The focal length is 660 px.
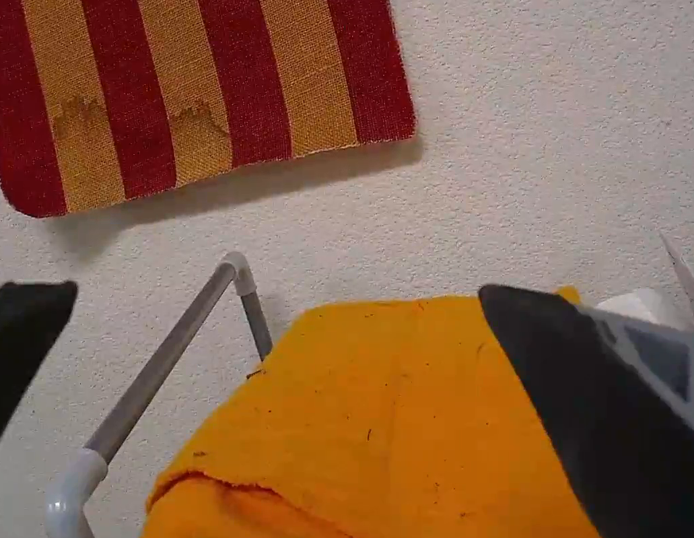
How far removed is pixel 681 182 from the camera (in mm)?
482

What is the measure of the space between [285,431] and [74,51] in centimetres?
37.5

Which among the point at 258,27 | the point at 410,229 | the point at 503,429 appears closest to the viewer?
the point at 503,429

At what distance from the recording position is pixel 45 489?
626 millimetres

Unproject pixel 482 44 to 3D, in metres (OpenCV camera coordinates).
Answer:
(0.103, -0.160, 0.466)

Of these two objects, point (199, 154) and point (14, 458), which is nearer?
point (199, 154)

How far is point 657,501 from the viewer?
82 mm

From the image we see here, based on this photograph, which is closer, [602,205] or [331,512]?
[331,512]

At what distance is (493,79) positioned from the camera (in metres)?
0.47

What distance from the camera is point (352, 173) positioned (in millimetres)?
505

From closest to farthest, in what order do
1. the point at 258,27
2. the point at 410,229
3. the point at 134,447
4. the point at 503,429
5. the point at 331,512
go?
1. the point at 331,512
2. the point at 503,429
3. the point at 258,27
4. the point at 410,229
5. the point at 134,447

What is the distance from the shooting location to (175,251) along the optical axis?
54.1 centimetres

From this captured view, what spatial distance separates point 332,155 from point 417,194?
0.232 feet

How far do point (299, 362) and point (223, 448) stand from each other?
0.289ft

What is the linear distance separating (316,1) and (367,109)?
0.09 meters

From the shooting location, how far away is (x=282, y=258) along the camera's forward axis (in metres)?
0.53

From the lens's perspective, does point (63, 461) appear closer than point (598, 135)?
No

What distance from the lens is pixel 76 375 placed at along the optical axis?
585 mm

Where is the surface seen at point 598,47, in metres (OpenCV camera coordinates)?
(0.184, -0.153, 0.458)

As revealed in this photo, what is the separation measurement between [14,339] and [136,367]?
1.679 feet

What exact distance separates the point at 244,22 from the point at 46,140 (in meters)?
0.19

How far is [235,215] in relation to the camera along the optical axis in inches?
20.70

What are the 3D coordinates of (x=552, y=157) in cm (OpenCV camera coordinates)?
(15.4, -7.8, 48.6)
